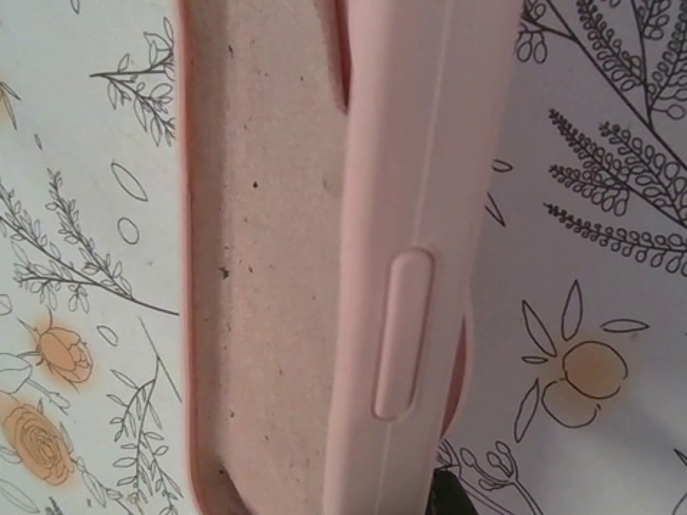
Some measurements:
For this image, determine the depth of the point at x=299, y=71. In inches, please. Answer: about 3.9 in
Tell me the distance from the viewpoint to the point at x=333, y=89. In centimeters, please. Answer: about 9.6 cm
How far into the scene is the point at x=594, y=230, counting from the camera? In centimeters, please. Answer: about 9.3 cm
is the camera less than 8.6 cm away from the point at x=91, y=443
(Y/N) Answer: N
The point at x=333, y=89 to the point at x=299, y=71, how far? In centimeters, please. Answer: about 0.7 cm
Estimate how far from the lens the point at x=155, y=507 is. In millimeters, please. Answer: about 169 mm
